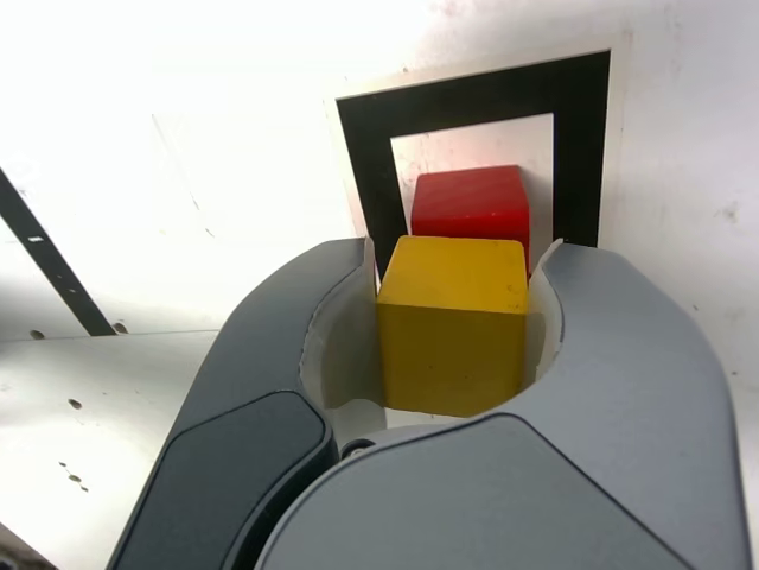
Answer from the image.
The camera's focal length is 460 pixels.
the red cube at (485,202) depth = 156 mm.
